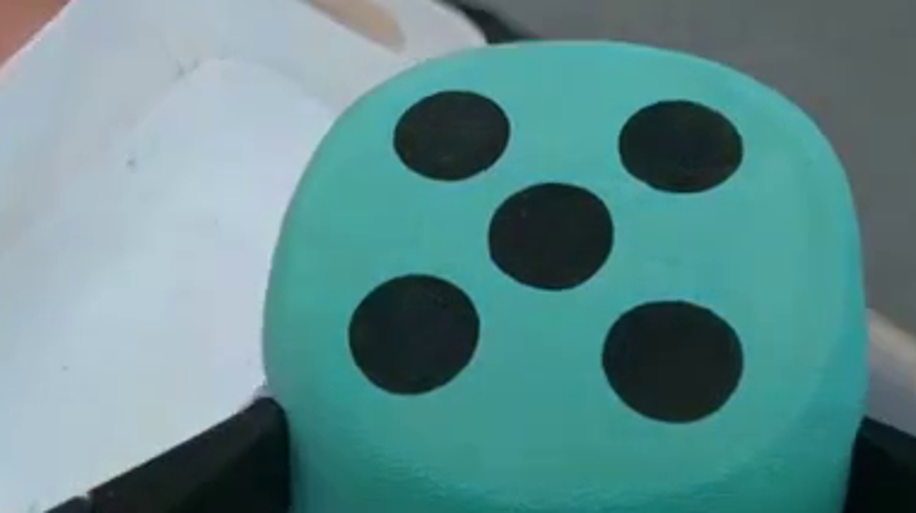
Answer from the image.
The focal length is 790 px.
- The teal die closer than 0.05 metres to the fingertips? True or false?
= true
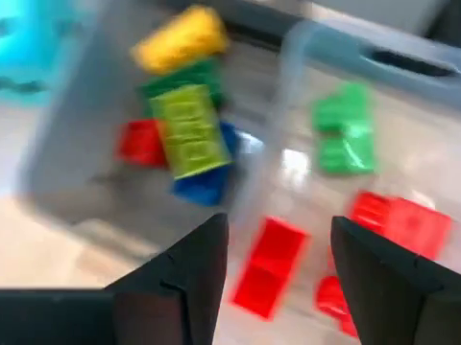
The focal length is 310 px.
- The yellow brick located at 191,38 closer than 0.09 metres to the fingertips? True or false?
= false
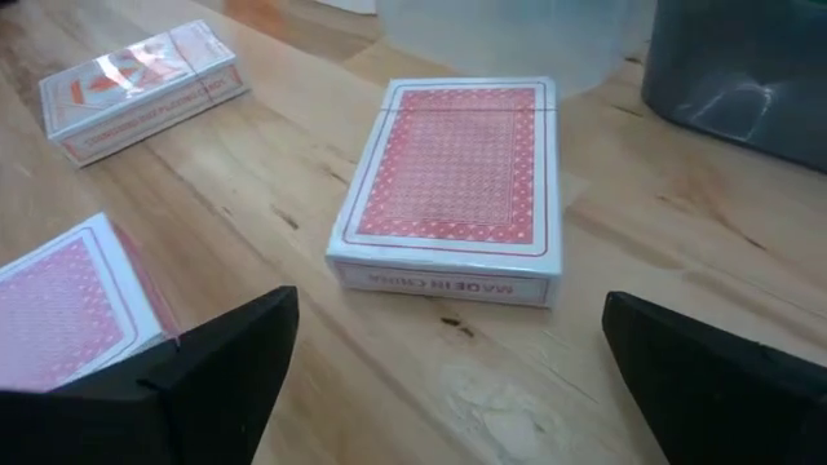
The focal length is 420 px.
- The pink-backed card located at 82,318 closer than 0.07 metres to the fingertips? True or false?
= false
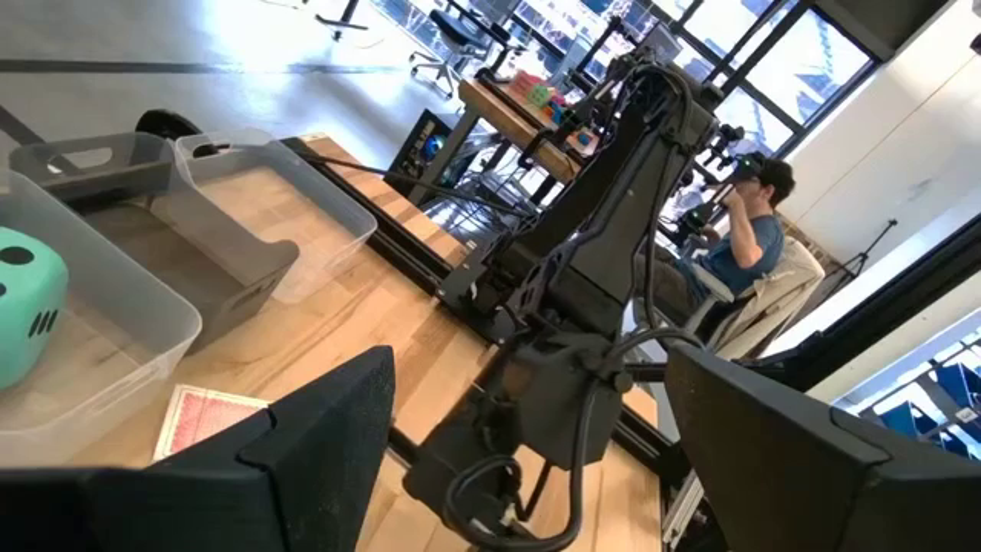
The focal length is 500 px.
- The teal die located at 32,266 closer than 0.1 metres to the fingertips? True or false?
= false
